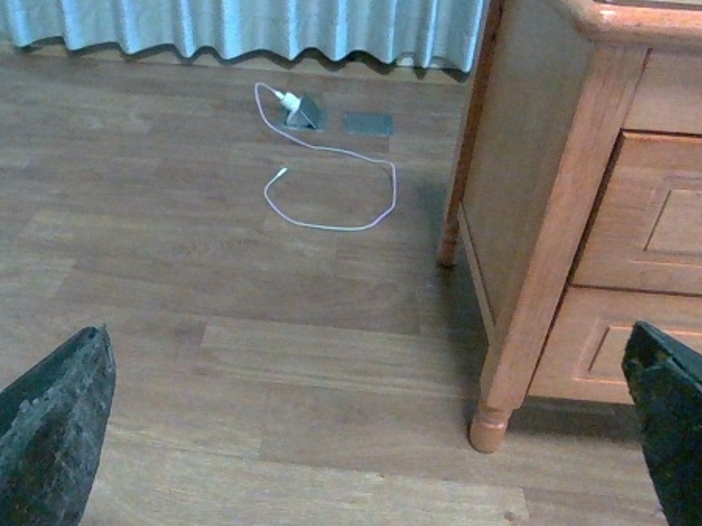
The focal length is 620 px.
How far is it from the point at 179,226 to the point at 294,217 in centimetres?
20.6

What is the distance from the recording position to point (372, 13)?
1635mm

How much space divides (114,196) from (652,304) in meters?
0.908

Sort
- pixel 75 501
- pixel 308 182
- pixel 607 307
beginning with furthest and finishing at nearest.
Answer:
1. pixel 308 182
2. pixel 607 307
3. pixel 75 501

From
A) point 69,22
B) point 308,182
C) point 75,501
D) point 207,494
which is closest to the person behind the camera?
point 75,501

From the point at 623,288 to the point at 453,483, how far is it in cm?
29.0

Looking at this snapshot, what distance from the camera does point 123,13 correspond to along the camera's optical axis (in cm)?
157.9

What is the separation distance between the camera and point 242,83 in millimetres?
1620

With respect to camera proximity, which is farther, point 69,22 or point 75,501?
point 69,22

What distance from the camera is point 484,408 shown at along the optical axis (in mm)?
703

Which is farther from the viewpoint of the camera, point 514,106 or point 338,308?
point 338,308

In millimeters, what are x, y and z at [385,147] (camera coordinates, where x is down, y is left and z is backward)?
(-258, -75, -1381)

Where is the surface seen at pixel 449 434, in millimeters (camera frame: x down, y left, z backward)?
(204, -115, -765)

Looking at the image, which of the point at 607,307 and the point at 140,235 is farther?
the point at 140,235

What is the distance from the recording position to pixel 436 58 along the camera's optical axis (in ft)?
5.704

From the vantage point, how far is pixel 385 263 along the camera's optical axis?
40.72 inches

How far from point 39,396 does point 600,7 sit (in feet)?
1.453

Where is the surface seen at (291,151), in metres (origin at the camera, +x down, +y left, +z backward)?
(-0.241, 0.128, -1.326)

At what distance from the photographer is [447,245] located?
1022 millimetres

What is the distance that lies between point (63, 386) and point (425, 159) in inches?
51.29

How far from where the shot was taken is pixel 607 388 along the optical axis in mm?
657

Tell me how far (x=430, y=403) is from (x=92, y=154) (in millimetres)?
877

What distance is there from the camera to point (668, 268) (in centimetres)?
55.9
